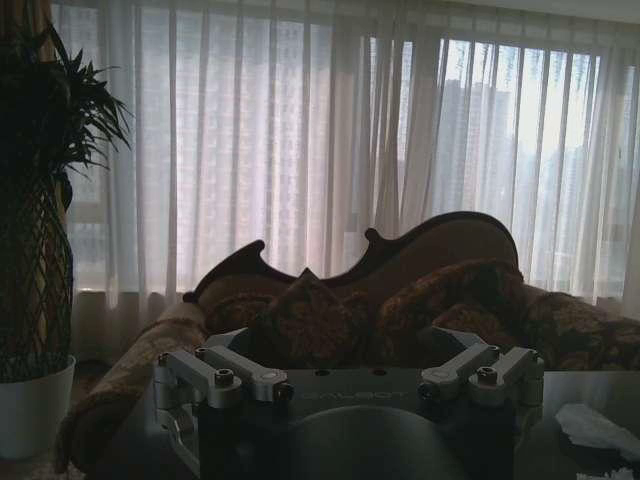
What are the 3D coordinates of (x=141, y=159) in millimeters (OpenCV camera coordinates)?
(-1080, -508, 2361)

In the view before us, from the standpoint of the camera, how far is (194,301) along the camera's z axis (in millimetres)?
1851

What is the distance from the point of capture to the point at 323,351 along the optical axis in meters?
1.53

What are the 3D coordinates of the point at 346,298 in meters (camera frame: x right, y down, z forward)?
(0.115, 0.248, 1.807)

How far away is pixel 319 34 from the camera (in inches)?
95.07

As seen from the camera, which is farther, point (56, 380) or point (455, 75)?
point (455, 75)

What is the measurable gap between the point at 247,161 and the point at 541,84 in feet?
6.75

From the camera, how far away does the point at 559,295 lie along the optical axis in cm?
177.1

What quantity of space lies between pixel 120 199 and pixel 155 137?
431 mm

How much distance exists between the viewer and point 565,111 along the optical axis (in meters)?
2.72

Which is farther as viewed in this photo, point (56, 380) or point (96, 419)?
point (56, 380)

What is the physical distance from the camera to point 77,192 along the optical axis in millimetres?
2372

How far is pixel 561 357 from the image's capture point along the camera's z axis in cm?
150.1

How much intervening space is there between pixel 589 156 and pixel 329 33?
201.6 cm

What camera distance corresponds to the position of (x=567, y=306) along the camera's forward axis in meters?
1.65

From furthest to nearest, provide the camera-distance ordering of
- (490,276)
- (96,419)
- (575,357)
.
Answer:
(490,276), (575,357), (96,419)

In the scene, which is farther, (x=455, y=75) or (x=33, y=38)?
(x=455, y=75)

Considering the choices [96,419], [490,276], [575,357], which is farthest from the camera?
[490,276]

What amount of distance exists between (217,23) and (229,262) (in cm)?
147.5

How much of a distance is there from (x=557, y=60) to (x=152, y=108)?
267.6cm

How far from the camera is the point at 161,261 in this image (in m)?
2.44

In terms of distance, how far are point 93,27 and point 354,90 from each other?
1.56m

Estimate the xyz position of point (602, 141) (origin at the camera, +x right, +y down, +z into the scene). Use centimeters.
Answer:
(200.8, -73.3, 279.6)
